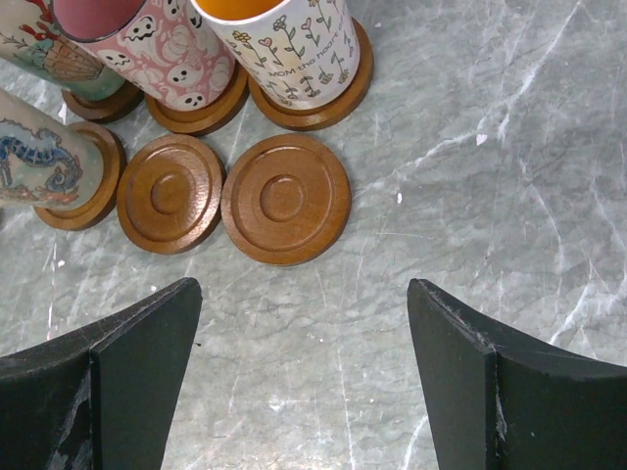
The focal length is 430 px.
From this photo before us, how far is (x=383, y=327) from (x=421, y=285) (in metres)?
0.192

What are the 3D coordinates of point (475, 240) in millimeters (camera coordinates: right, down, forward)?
(118, 4, 306)

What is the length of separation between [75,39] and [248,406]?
0.291 metres

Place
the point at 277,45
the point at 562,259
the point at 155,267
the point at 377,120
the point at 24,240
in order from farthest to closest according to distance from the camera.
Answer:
the point at 24,240, the point at 155,267, the point at 377,120, the point at 562,259, the point at 277,45

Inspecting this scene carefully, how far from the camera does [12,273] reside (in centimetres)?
43.2

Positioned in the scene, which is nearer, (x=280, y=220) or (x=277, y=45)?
(x=277, y=45)

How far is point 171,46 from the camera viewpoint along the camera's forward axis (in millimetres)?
304

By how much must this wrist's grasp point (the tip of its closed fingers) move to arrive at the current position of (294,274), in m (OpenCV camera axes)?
(-0.012, 0.014, 0.193)

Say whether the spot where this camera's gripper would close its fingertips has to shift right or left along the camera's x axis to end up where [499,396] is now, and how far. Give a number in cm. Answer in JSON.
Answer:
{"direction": "right", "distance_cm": 3.6}

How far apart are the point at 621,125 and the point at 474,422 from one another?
0.976ft

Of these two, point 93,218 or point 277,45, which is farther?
point 93,218

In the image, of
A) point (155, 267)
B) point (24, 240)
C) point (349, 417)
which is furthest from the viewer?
point (24, 240)

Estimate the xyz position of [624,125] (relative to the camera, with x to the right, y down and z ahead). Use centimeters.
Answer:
(21.7, -7.6, 29.0)

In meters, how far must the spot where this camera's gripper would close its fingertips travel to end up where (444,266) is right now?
0.189

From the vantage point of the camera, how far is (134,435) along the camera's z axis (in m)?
0.098

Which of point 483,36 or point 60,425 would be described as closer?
point 60,425

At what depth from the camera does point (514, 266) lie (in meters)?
0.296

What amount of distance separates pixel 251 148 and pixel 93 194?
16.5cm

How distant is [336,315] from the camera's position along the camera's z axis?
1.072 feet

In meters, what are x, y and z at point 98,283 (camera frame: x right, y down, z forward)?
(-0.201, 0.045, 0.398)

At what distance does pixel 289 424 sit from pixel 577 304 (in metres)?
0.223

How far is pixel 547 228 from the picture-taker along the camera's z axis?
29.4 cm

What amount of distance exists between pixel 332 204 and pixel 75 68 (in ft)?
0.840

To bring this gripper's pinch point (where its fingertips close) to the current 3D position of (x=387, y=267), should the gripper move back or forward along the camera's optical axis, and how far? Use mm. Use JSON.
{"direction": "forward", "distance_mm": 172}

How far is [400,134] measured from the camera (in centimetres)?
33.6

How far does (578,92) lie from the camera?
0.993 ft

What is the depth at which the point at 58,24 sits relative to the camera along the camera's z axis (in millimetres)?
289
